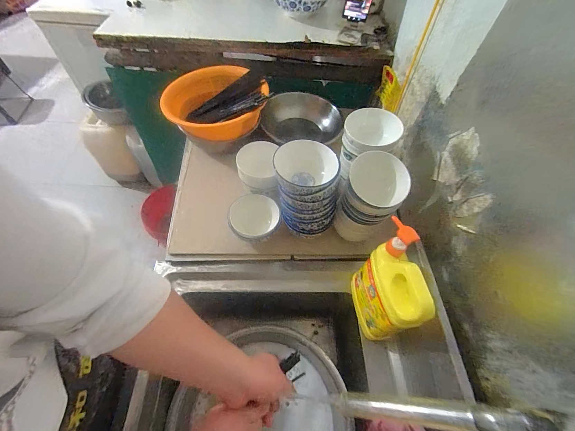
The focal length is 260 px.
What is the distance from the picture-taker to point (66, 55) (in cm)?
130.7

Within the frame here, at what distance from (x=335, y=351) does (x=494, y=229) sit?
530 millimetres

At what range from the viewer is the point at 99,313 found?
270 millimetres

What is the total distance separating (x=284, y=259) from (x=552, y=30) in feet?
1.988

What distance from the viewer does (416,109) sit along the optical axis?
0.683 meters

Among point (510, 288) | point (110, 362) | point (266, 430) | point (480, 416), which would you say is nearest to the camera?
point (480, 416)

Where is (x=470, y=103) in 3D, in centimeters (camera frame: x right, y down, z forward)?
(33.6, -20.5, 48.3)

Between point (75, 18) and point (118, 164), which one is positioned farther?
point (118, 164)

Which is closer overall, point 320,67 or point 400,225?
point 400,225

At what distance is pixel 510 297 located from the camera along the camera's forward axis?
398 millimetres

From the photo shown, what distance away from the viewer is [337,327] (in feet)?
2.549

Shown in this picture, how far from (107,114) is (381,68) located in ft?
4.201

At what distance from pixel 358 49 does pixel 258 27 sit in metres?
0.408

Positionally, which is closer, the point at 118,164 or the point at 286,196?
the point at 286,196

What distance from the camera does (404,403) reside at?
0.263 m

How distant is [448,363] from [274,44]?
90.5 cm

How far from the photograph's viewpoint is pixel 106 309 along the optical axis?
275 millimetres

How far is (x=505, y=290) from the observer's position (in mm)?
406

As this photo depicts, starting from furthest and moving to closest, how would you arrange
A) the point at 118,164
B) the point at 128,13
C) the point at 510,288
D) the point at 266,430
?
the point at 118,164, the point at 128,13, the point at 266,430, the point at 510,288

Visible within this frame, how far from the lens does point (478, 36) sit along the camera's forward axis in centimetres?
48.9

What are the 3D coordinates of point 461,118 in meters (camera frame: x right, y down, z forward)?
(0.334, -0.186, 0.506)

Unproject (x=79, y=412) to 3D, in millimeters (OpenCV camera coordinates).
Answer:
(-303, 288, 385)

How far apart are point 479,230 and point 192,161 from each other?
72.8cm
